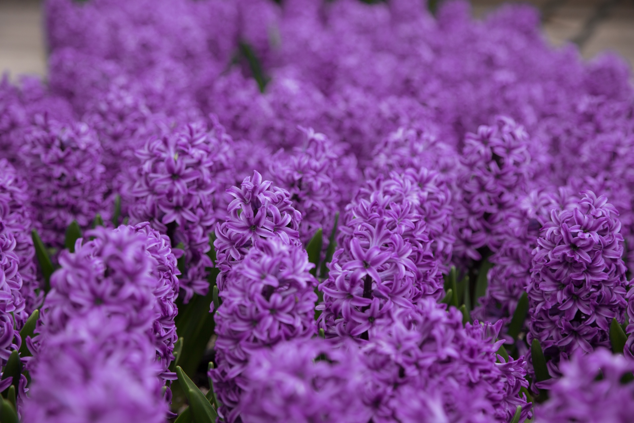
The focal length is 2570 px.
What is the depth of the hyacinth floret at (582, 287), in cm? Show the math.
Edge pixels: (585, 191), (588, 352)
True span ≈ 12.1 cm
Span in the image = √((588 - 585)² + (352 - 191)²) = 161 px
Depth = focal length · true span / span in the image = 2570 · 12.1 / 161 = 193.1 cm
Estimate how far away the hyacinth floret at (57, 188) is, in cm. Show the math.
Edge pixels: (48, 116), (82, 227)
True span ≈ 9.3 cm
Span in the image = √((82 - 48)² + (227 - 116)²) = 116 px
Depth = focal length · true span / span in the image = 2570 · 9.3 / 116 = 206.0 cm
